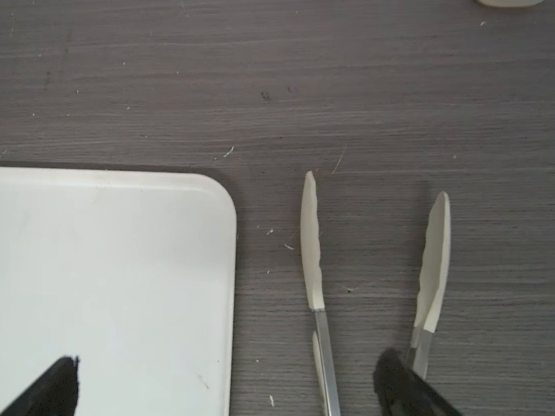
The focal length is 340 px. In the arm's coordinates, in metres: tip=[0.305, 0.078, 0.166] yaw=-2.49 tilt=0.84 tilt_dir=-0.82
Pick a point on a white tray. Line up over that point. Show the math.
White tray: at (5, 268)
Going straight down, the gripper lands at: (251, 341)
Error right in the image ≈ -0.190 m
Error up in the image ≈ 0.051 m
Image right, in the arm's axes = (cos(yaw), sin(yaw)) = (cos(-2.49), sin(-2.49)) = (-0.795, -0.606)
Image up, in the arm's axes = (-sin(yaw), cos(yaw)) = (0.606, -0.795)
Move = error right × image right + error up × image up = -0.190 × (-0.795, -0.606) + 0.051 × (0.606, -0.795) = (0.182, 0.075) m
Target = tip + move = (0.305, 0.078) + (0.182, 0.075) = (0.487, 0.153) m
Length of the move = √(0.182² + 0.075²) = 0.197 m
Lined up already (within 0.02 m)? 0.197 ≥ 0.02, so no
